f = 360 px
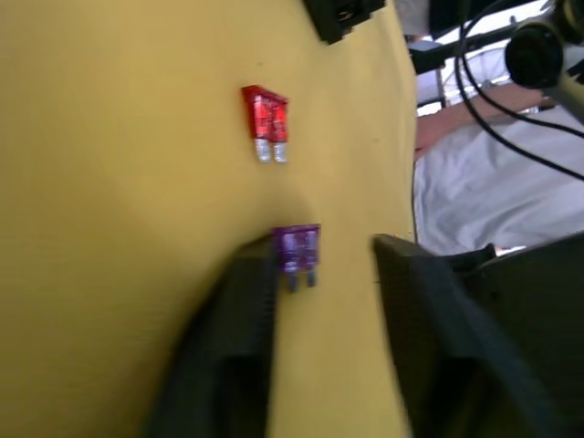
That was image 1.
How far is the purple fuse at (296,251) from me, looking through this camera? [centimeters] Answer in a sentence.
The camera is separated from the purple fuse at (296,251) by 9.8cm.
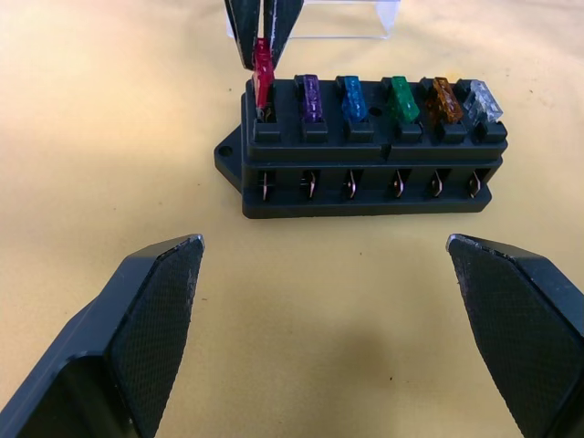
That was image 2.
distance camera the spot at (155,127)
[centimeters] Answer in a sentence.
The camera depth at the spot at (155,127) is 16.6cm.
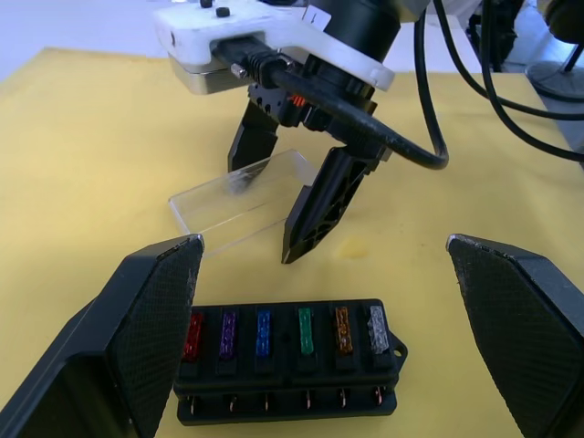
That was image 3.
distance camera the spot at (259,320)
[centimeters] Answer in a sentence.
From the lens, the spot at (259,320) is about 16.2cm away.
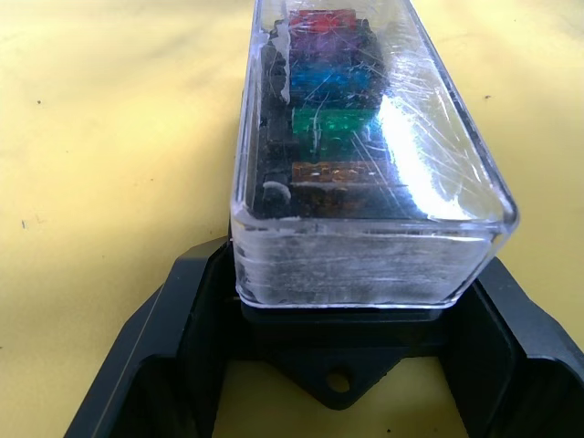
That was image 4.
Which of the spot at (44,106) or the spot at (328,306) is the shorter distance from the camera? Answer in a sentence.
Checking the spot at (44,106) against the spot at (328,306), the one with less depth is the spot at (328,306).
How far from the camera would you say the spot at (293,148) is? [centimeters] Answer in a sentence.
The depth of the spot at (293,148) is 6.4cm.
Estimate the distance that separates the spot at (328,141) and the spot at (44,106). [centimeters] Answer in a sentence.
The segment joining the spot at (328,141) and the spot at (44,106) has a length of 14.0cm.
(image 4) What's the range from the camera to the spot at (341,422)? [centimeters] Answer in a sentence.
Looking through the camera, the spot at (341,422) is about 8.0cm away.
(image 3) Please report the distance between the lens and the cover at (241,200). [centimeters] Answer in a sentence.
The camera is separated from the cover at (241,200) by 25.1cm.
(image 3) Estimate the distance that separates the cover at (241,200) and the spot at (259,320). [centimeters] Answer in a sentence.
A string stretched from the cover at (241,200) to the spot at (259,320) would measure 10.8cm.
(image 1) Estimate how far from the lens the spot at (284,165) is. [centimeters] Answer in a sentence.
The range from the camera to the spot at (284,165) is 11.3cm.
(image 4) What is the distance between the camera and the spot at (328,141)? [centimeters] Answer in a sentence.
The range from the camera to the spot at (328,141) is 6.6cm.
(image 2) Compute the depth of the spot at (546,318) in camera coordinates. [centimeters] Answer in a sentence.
Seen from the camera, the spot at (546,318) lies at a depth of 6.5cm.
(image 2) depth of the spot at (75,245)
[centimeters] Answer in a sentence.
The spot at (75,245) sits 13.0cm from the camera.
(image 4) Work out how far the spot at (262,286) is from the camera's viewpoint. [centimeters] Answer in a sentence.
The camera sees the spot at (262,286) at a depth of 6.2cm.
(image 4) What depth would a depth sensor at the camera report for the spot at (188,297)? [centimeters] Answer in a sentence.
The spot at (188,297) is at a depth of 6.2cm.
